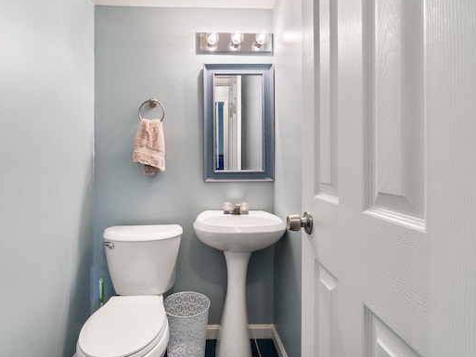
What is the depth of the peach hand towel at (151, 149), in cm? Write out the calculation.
Edges: (148, 118), (148, 174)
Real size ≈ 34.7 cm
Size in the image = 174 − 118 = 56 px
Focal length ≈ 250 px
Depth = focal length × real size / size in the image = 250 × 34.7 / 56 = 154.9 cm
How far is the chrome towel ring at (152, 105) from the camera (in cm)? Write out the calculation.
Edges: (137, 110), (165, 110)
Real size ≈ 18.2 cm
Size in the image = 165 − 137 = 28 px
Depth = focal length × real size / size in the image = 250 × 18.2 / 28 = 162.5 cm
